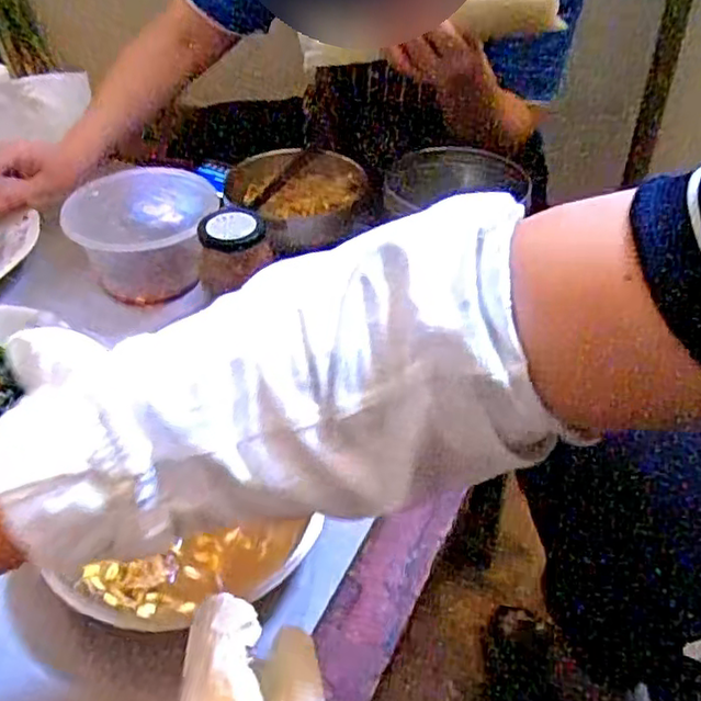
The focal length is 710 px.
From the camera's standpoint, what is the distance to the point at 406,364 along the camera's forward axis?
0.253 meters

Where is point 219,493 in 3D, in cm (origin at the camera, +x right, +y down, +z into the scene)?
(-4.8, 5.1, 26.2)

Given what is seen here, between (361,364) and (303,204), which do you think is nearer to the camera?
(361,364)

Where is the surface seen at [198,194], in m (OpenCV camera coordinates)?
(-0.154, -0.158, 0.699)

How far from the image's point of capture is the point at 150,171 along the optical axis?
70.4cm

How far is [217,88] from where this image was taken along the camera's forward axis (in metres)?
1.026

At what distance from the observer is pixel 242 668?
24.3cm

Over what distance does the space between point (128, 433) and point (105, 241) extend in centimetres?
41.3

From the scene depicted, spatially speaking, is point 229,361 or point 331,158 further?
point 331,158

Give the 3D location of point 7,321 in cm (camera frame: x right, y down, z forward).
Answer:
(-30.0, -2.6, 61.0)

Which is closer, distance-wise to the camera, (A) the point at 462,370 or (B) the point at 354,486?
(A) the point at 462,370

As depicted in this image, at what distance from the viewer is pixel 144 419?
9.89 inches

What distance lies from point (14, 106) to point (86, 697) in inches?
28.67

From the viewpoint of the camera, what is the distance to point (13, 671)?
422 millimetres

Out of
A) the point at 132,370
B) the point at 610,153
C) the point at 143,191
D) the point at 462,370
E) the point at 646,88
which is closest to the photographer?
the point at 462,370

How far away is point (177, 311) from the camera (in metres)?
0.673

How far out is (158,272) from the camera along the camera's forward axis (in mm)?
672

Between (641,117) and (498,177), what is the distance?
33.5cm

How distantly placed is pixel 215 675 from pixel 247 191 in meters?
0.586

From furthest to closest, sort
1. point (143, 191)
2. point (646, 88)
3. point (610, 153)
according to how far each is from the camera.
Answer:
point (610, 153) → point (646, 88) → point (143, 191)

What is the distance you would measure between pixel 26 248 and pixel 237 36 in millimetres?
416

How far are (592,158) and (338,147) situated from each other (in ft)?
1.261

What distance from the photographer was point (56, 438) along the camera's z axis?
24.6 cm
